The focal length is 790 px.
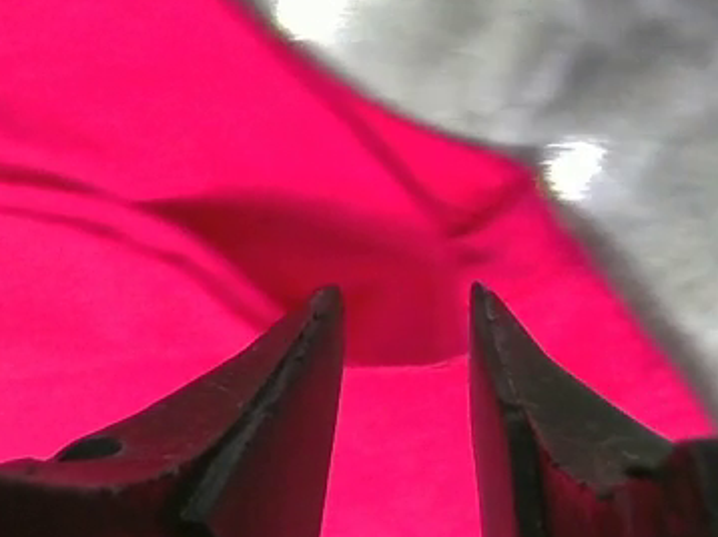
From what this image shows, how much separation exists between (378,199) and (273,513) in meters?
0.108

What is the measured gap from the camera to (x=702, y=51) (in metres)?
0.155

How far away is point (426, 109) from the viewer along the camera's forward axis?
17.9 cm

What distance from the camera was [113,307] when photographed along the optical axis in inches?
8.98

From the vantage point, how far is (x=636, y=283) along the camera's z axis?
7.44 inches

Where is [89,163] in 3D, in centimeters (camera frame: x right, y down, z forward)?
(-6.8, -2.7, 20.6)

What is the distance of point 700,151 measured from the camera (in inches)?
6.57

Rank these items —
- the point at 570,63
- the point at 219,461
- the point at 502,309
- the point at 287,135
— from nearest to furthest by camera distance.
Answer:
the point at 219,461 < the point at 502,309 < the point at 570,63 < the point at 287,135

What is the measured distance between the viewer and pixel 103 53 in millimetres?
189

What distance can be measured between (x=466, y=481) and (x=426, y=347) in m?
0.053

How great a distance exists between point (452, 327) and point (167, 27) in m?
0.101

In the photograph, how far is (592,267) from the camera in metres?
0.188

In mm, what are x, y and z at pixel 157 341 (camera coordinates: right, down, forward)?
(-56, 20, 231)

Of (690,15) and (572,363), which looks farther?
(572,363)

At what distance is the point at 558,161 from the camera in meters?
0.177

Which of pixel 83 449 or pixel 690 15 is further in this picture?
pixel 690 15

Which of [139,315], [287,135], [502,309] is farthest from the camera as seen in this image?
[139,315]

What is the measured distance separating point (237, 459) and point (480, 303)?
6.7cm

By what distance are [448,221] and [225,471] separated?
12.5 cm

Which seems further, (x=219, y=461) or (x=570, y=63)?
(x=570, y=63)

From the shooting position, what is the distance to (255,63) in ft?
0.592

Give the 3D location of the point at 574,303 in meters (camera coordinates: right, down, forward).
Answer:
(0.054, 0.009, 0.194)

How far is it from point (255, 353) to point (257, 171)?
0.091 meters
